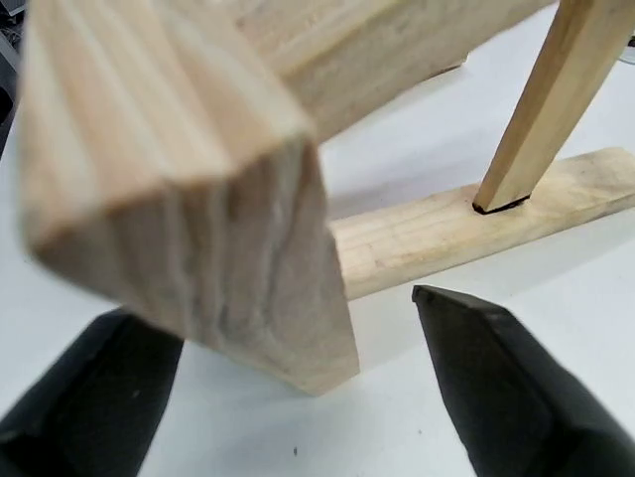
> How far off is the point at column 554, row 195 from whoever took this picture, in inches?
6.9 inches
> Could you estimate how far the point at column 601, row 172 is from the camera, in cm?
18.2 centimeters
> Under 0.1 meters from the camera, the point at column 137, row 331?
Yes
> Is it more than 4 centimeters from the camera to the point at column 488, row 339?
Yes
